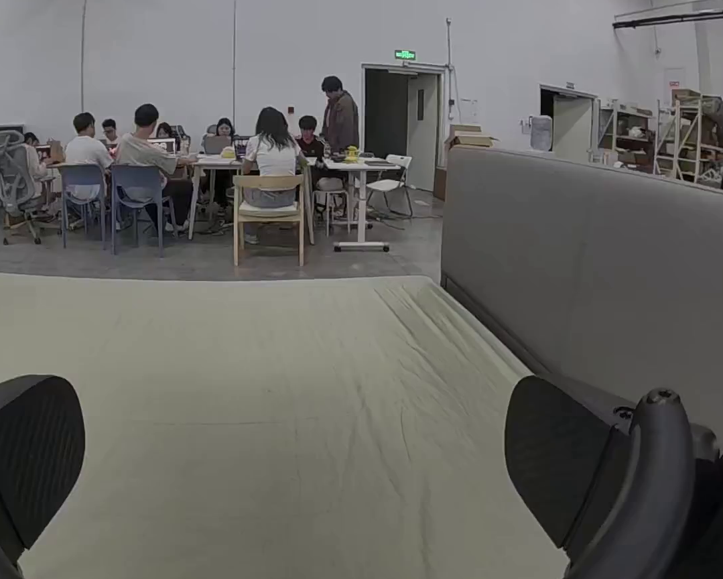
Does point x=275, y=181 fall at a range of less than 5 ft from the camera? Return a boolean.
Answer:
False
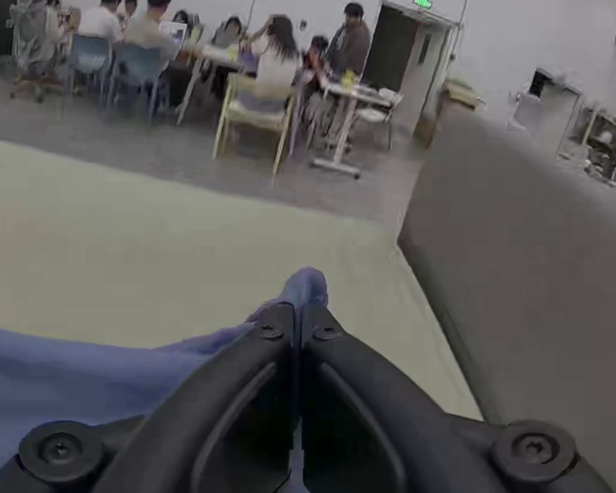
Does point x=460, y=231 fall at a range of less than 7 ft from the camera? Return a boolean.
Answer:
True
